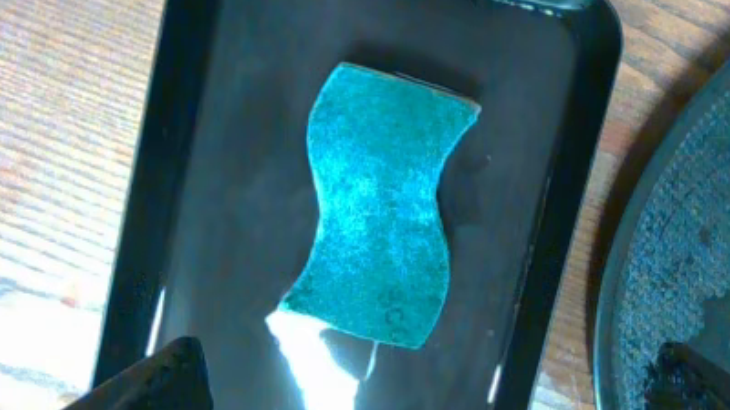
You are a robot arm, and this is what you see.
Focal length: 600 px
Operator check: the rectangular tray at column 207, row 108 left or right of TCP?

Left

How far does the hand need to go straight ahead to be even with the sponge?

~155mm

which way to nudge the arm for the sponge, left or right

Left

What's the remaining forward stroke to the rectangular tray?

~194mm

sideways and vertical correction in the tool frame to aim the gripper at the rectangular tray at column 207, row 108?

Left 106mm and down 28mm

